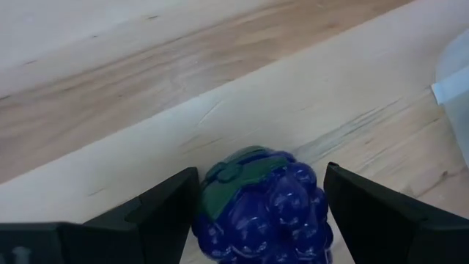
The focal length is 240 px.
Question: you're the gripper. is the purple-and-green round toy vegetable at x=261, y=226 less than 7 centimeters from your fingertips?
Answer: Yes.

